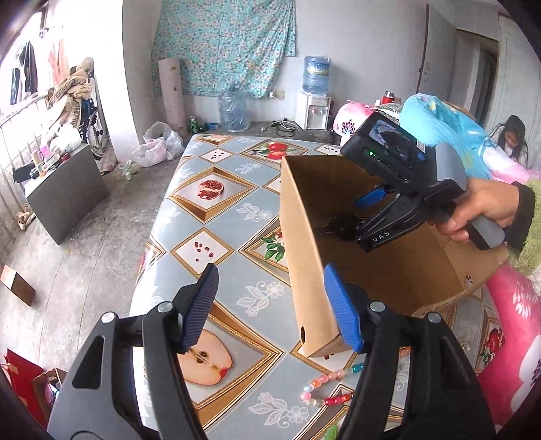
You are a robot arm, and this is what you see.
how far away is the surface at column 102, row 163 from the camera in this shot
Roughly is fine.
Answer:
1.35 metres
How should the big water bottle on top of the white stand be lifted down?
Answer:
Hold it firmly and keep it steady, since it could be heavy if it has water in it.
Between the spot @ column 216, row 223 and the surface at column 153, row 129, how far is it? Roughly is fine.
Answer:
1.63 metres
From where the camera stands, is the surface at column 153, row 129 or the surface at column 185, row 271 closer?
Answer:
the surface at column 185, row 271
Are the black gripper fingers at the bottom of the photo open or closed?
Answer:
They are open, with a wide gap between them.
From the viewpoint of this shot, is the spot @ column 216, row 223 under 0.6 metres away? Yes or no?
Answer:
yes
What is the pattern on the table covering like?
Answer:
It has diamond and square panels with pictures of fruit, along with pale flower designs on grey.
